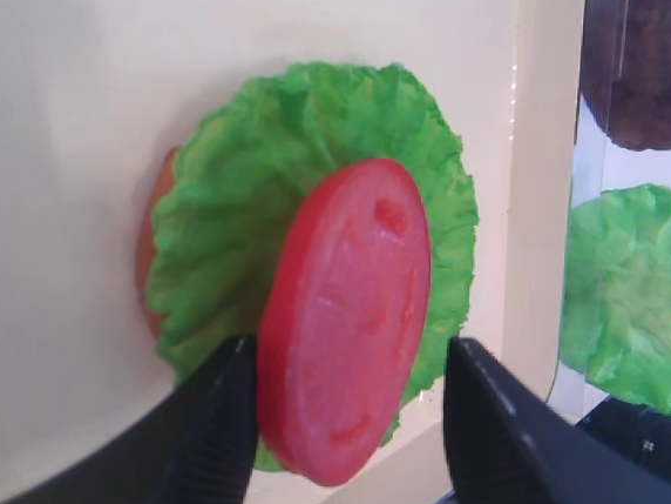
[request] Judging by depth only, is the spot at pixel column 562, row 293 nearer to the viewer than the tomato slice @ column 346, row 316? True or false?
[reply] false
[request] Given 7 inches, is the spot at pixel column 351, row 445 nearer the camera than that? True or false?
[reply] true
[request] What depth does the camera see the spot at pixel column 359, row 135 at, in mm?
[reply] about 158 millimetres
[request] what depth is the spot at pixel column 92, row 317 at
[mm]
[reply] about 142 millimetres
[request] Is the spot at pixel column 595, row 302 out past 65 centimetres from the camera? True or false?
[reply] false
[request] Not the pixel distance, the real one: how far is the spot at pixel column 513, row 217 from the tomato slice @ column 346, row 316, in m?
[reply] about 0.154 metres
